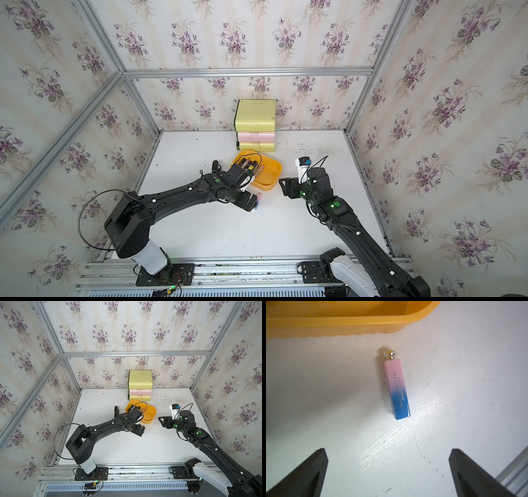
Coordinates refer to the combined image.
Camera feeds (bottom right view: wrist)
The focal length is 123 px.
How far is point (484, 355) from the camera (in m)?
0.196
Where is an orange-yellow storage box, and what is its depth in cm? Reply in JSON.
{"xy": [332, 324], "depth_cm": 9.0}
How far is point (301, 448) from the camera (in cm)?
14.9
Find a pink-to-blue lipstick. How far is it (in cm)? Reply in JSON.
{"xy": [396, 386], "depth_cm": 14.9}
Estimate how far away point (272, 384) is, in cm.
14.0
